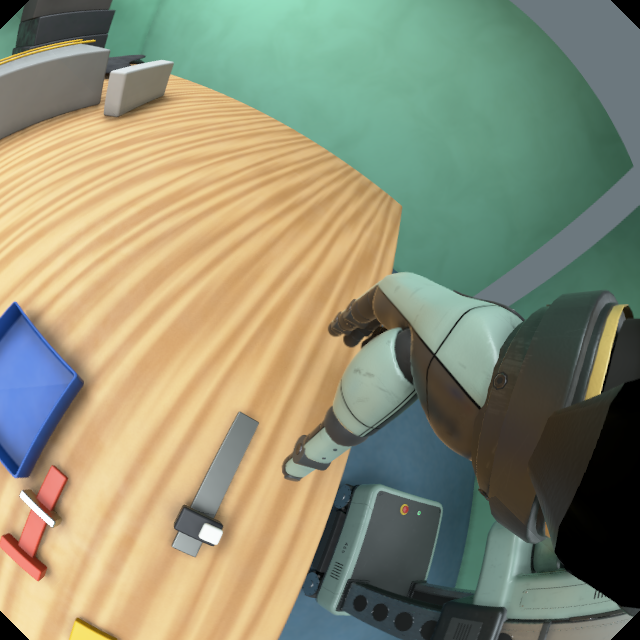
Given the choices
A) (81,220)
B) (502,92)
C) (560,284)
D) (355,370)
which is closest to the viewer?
(355,370)

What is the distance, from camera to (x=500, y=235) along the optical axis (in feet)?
5.292

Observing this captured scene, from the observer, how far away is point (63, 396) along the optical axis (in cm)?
15.7

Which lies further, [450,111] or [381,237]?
[450,111]

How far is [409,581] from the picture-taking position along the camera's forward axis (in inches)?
24.78

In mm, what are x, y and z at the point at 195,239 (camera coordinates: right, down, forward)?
(-197, -127, 366)

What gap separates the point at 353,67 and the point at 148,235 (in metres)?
1.806

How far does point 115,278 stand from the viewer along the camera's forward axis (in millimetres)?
267

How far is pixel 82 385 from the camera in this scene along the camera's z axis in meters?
0.190

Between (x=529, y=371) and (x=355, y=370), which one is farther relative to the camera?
(x=355, y=370)

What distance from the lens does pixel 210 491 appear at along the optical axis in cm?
21.3

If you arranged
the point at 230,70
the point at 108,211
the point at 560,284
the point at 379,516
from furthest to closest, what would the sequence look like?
the point at 560,284, the point at 230,70, the point at 379,516, the point at 108,211

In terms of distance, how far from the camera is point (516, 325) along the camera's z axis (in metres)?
0.059

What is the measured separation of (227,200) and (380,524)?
3.626 ft

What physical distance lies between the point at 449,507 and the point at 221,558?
1693 mm

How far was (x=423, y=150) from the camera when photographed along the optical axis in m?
1.424

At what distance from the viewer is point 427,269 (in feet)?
6.790

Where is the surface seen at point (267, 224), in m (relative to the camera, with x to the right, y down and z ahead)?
(-0.101, -0.183, 0.470)

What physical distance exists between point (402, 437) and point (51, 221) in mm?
1633

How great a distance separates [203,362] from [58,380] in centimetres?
18.4

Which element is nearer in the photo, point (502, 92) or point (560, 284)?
point (502, 92)

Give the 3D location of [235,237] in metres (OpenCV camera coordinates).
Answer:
(-0.143, -0.140, 0.411)

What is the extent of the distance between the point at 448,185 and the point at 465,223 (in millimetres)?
327
